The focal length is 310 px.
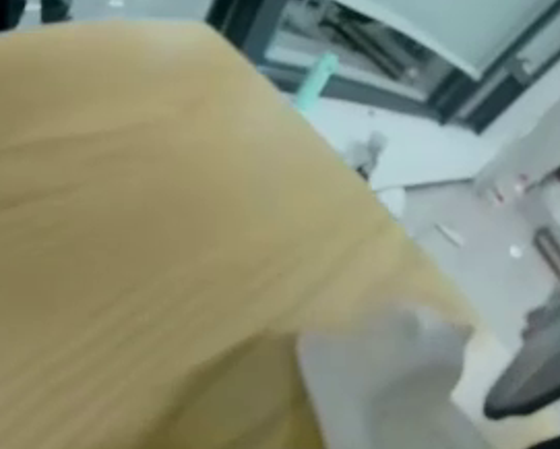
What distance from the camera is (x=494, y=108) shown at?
251.2cm

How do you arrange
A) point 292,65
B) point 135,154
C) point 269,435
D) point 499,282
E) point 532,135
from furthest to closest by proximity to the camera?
point 532,135 → point 499,282 → point 292,65 → point 135,154 → point 269,435

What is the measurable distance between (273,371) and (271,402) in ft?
0.05

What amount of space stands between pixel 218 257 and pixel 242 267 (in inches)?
0.57

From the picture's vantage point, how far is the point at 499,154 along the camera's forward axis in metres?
2.53

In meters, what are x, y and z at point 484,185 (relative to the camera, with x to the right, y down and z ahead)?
(1.869, -0.464, 2.573)

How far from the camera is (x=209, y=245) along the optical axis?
0.18 m

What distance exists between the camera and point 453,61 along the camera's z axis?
163.8 cm

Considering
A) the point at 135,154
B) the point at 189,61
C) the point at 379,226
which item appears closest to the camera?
the point at 135,154

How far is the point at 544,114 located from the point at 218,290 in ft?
10.86

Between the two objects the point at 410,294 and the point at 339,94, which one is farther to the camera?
the point at 339,94

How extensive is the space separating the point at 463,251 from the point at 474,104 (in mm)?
1627

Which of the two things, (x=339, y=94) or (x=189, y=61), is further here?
(x=339, y=94)

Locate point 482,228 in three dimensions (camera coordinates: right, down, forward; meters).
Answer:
(1.595, -0.036, 2.180)

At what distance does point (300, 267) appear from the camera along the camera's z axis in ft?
0.63

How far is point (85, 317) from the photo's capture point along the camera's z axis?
13.1 centimetres

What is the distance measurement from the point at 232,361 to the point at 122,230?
8.8 centimetres

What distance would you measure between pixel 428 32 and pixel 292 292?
1.67 m

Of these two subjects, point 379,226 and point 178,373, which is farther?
point 379,226

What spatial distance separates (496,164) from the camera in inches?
99.07

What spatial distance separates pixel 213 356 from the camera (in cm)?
13.9

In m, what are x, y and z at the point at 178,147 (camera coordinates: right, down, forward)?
(-0.068, -0.052, 0.220)

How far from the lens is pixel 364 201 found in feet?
0.87
